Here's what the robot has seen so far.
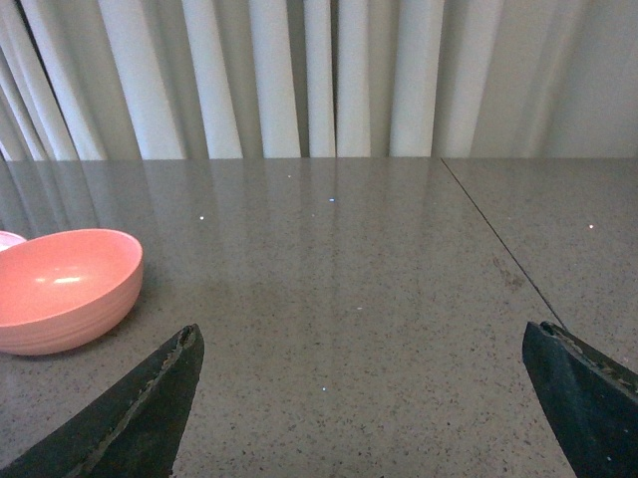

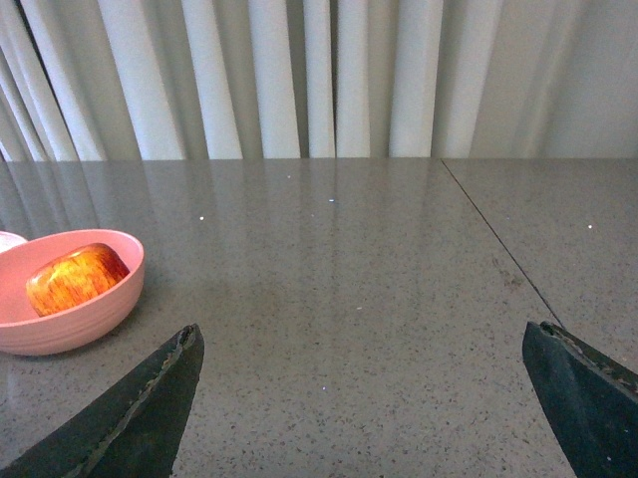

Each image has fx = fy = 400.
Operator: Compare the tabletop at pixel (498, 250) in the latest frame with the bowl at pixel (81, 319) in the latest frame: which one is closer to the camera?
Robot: The bowl.
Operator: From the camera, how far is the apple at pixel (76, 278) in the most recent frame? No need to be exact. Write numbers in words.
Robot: Two hundred ninety-five millimetres.
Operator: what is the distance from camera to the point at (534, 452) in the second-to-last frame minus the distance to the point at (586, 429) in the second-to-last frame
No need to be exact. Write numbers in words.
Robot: One hundred forty-eight millimetres.
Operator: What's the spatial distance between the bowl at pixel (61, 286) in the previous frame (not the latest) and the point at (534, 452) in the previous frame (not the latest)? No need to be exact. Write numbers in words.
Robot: Three hundred eighty-three millimetres.
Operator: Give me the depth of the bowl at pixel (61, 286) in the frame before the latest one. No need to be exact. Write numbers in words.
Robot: Three hundred forty-nine millimetres.
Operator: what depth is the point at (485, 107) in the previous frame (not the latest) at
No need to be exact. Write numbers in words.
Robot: Six hundred seventy-two millimetres.
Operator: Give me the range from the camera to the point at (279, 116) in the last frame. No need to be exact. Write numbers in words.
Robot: Six hundred fifty-three millimetres.
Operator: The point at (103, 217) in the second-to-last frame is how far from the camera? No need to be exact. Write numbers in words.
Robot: Five hundred ten millimetres.
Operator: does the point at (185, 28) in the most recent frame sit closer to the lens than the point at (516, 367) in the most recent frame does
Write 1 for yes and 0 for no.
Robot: 0
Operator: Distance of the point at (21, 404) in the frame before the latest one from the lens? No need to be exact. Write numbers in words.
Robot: Two hundred sixty-two millimetres.
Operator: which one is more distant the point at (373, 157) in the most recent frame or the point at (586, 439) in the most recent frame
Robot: The point at (373, 157) in the most recent frame.
